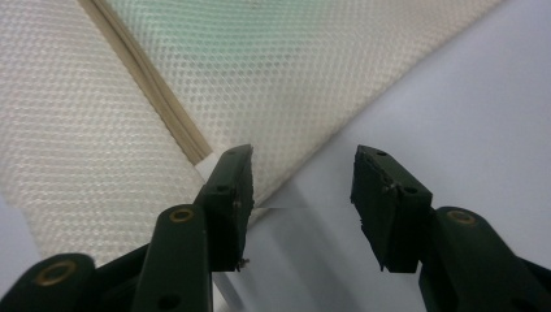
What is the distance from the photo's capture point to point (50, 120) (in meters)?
0.147

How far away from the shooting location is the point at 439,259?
0.065m

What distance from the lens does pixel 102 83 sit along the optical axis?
15.5cm

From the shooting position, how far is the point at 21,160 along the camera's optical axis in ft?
0.453

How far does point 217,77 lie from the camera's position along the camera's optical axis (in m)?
0.153

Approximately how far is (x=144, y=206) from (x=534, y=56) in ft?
0.815

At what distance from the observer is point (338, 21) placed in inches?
6.77

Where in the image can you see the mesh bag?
(293, 72)

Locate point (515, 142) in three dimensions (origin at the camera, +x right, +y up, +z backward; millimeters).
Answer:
(142, 9, -164)

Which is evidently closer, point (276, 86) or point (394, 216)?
point (394, 216)

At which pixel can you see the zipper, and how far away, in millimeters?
(156, 98), 152 millimeters

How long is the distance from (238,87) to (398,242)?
110 millimetres

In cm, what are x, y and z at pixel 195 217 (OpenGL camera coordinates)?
(-2.0, -1.5, -7.0)

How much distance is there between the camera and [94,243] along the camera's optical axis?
0.109 meters

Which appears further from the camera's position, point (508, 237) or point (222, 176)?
point (508, 237)

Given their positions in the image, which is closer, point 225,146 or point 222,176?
point 222,176

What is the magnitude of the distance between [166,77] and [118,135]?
4.0 cm

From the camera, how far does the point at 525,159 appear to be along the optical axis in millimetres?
162

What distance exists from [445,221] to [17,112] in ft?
0.644
